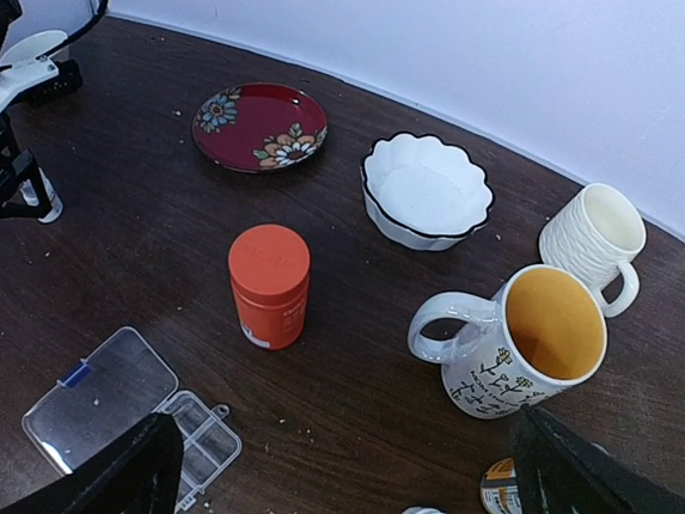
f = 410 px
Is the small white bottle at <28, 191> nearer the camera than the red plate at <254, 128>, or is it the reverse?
Should be the small white bottle.
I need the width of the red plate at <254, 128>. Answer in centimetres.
It's about 15.6 centimetres across.
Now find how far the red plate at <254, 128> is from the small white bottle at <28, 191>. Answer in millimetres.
I'd say 261 millimetres.
